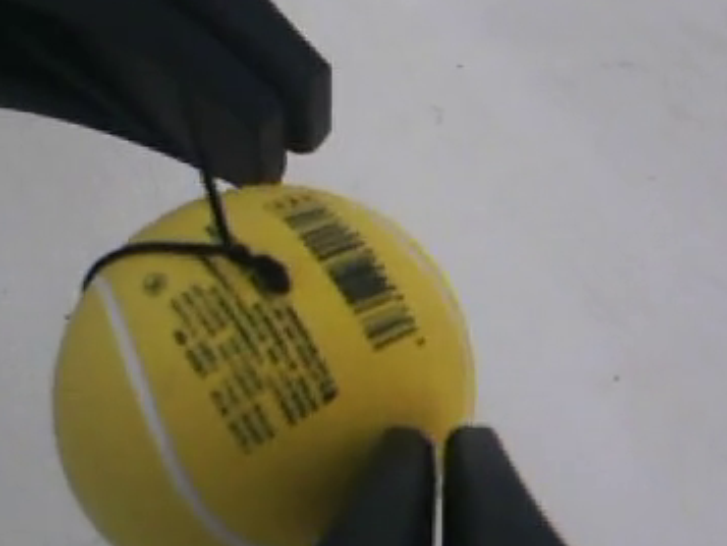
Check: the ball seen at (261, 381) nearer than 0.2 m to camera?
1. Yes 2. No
1.
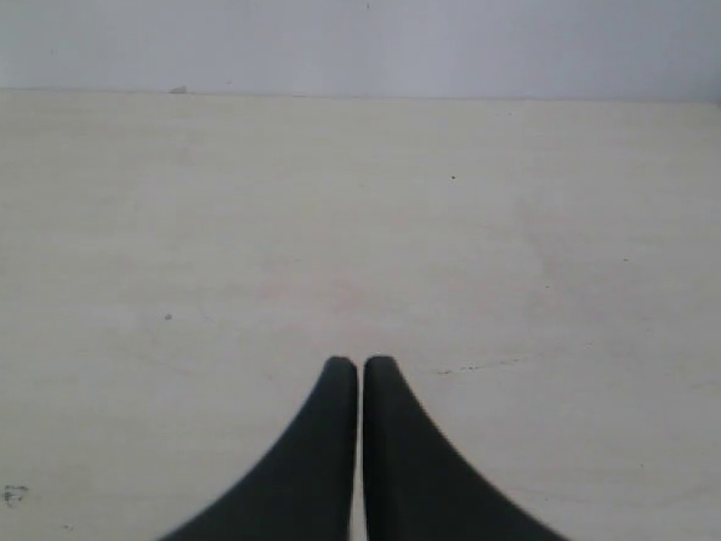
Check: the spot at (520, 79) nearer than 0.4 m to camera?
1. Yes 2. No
2.
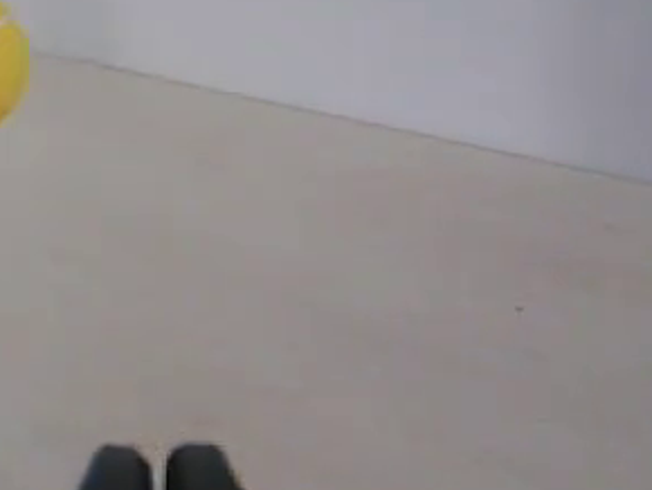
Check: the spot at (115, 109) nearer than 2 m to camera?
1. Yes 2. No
1.
